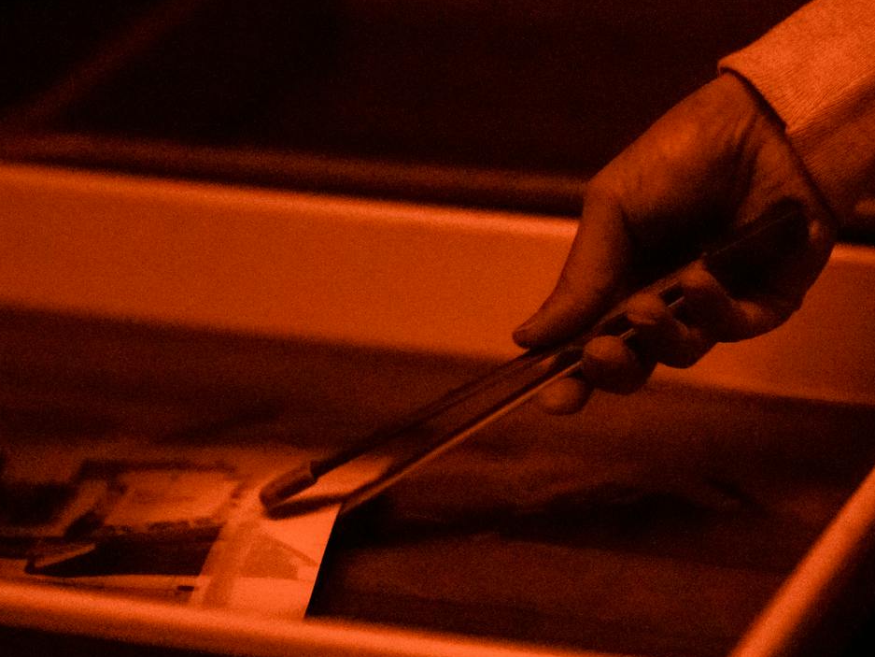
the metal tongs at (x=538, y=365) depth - 31.4 in.
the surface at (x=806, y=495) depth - 31.4 in.
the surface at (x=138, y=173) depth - 36.8 in.
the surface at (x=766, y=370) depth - 33.8 in.
